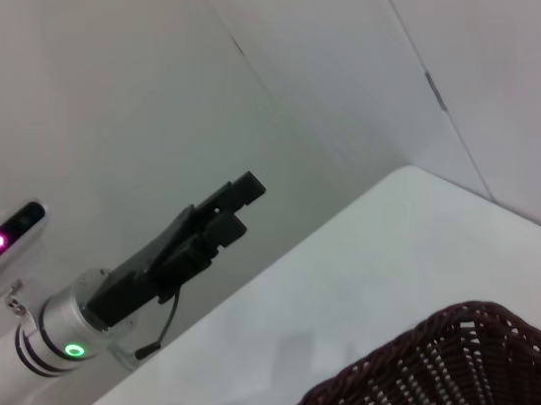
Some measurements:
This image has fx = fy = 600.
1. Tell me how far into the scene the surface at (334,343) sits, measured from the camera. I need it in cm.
Around 69.8 cm.
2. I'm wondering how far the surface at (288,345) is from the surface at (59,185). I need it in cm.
Around 56.3 cm.
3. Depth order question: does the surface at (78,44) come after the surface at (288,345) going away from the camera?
Yes.
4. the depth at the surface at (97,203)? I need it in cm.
Around 112.1 cm.
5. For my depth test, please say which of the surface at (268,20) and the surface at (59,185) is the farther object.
The surface at (59,185).
